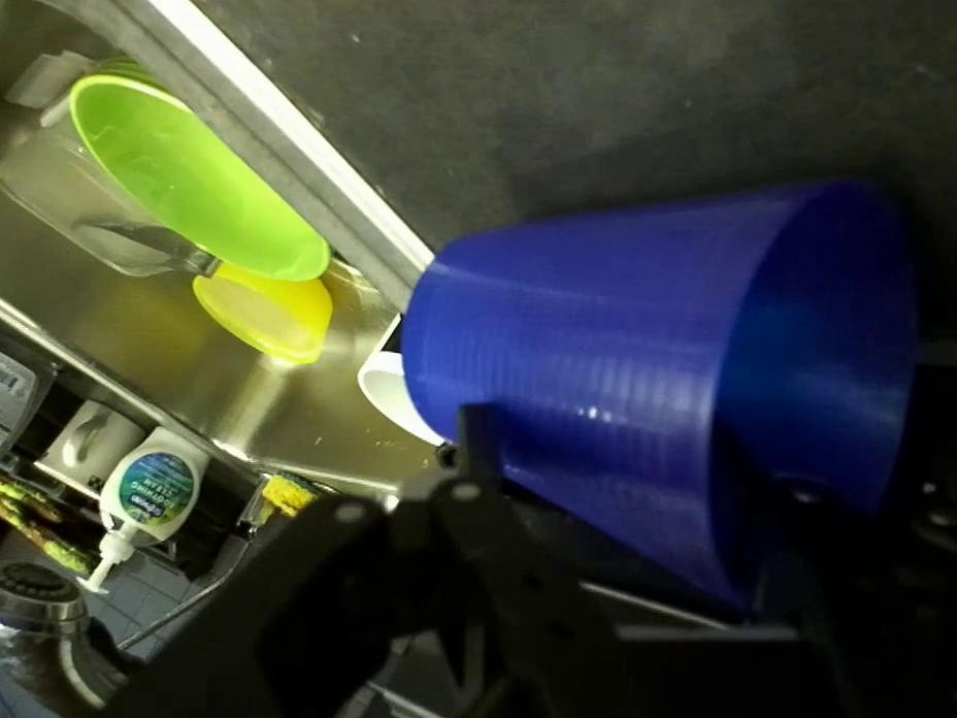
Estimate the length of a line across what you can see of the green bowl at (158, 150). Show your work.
Real span ≈ 13.9 cm
Opposite edges: (82, 78), (292, 279)
Span in pixels = √((292 − 82)² + (279 − 78)²) = 291 px
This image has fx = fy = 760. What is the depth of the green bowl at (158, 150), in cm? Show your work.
Depth = focal length × real span ÷ span in pixels = 760 × 13.9 ÷ 291 = 36.3 cm
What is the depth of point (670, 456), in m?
0.125
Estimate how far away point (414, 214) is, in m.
0.236
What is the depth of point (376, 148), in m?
0.217
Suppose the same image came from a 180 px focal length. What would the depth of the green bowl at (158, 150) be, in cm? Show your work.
Depth = focal length × real span ÷ span in pixels = 180 × 13.9 ÷ 291 = 8.6 cm
